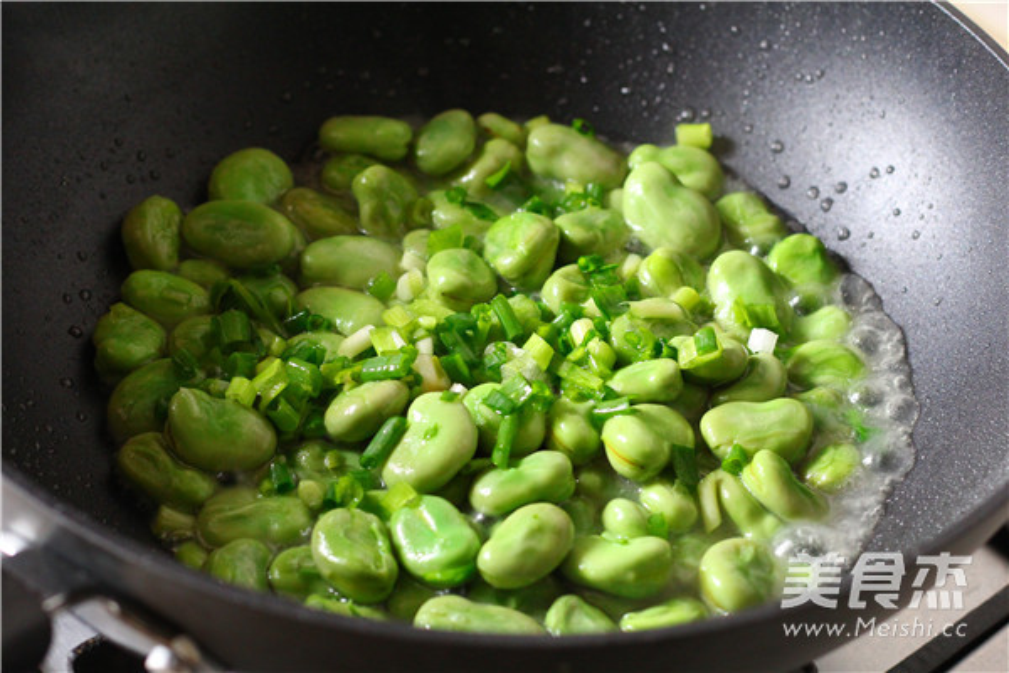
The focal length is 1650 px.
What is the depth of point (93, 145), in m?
0.392
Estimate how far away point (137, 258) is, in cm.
38.7
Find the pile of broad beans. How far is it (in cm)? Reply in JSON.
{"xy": [478, 379], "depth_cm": 36.8}
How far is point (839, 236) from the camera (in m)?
0.413
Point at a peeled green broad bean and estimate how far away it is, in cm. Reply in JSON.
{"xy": [473, 618], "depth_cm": 30.7}
